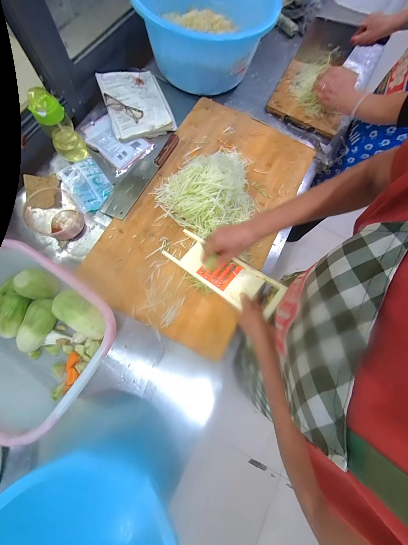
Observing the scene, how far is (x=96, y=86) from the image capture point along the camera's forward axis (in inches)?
27.58

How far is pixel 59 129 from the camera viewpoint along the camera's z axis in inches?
23.34

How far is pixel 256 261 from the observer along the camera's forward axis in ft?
2.000

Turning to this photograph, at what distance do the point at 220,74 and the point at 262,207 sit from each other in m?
0.483

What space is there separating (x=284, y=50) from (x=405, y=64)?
49.3 cm

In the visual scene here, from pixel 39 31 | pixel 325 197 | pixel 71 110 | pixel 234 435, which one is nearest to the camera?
pixel 325 197

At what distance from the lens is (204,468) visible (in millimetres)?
1360

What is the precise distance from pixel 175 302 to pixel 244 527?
5.765ft

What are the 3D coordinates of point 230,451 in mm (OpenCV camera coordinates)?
(195, 1319, 1499)

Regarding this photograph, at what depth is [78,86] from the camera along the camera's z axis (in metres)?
0.661

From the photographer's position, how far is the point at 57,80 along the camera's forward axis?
617 millimetres

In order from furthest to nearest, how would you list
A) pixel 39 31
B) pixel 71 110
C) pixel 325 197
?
1. pixel 71 110
2. pixel 39 31
3. pixel 325 197

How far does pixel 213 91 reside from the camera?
75.0 cm

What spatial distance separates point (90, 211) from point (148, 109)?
40.2 centimetres

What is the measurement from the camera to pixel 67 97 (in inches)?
25.74

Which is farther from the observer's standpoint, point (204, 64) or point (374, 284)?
point (204, 64)

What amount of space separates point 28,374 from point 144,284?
0.370 meters

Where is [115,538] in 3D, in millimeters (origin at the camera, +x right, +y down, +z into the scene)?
(-248, 745, 570)

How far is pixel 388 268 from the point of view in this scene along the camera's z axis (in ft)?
0.566

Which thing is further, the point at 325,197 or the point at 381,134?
the point at 381,134

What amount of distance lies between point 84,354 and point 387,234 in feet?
2.071

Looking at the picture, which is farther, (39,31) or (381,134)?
(381,134)

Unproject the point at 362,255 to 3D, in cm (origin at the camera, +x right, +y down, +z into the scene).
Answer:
(15.6, -1.7, 20.0)
